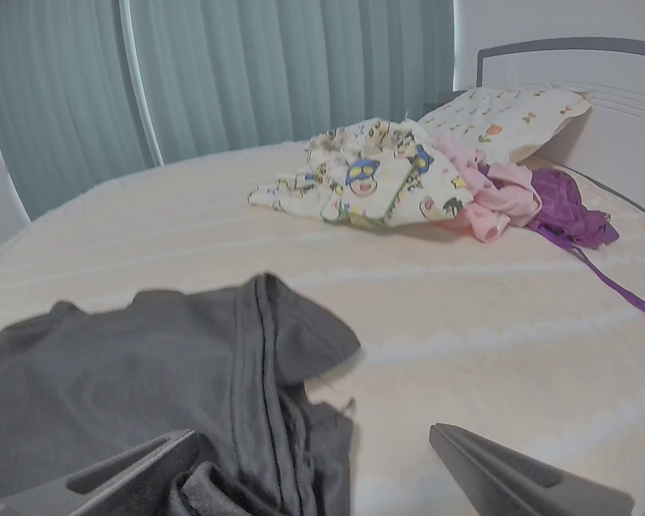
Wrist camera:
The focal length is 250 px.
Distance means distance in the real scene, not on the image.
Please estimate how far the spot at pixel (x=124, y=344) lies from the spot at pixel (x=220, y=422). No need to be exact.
Approximately 9 centimetres.
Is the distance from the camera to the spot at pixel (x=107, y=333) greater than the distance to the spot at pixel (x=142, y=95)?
Nope.
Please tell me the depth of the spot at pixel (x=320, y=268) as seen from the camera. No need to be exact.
Approximately 22 centimetres.
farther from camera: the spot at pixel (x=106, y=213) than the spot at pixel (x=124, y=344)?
Yep.
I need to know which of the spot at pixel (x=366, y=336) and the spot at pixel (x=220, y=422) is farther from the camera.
The spot at pixel (x=366, y=336).
